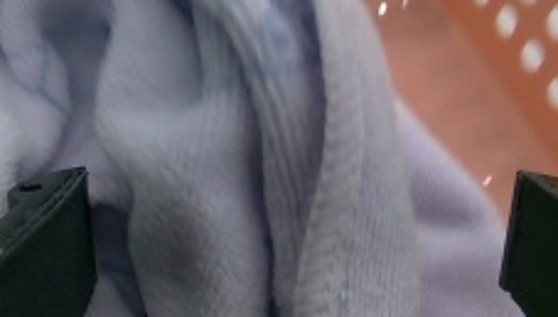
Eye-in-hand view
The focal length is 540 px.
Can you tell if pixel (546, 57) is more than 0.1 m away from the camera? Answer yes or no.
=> yes
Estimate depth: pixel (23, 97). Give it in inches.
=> 4.1 in
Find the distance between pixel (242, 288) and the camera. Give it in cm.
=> 8.8 cm
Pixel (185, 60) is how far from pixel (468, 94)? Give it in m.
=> 0.173 m
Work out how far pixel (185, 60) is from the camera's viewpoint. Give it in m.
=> 0.097 m
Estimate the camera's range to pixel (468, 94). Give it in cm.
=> 23.9 cm
